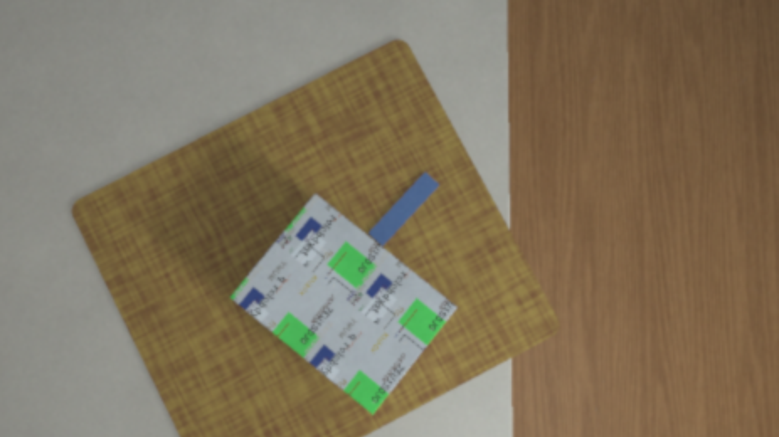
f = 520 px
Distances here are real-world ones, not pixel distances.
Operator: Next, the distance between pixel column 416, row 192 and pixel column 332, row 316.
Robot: Roughly 15.5cm.
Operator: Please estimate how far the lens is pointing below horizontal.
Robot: Roughly 81°.
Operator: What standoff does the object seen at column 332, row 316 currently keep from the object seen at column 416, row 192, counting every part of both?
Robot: Roughly 0.6cm.
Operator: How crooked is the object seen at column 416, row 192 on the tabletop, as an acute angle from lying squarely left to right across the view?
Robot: Roughly 48°.
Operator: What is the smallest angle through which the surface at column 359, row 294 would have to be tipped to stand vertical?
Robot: Roughly 90°.
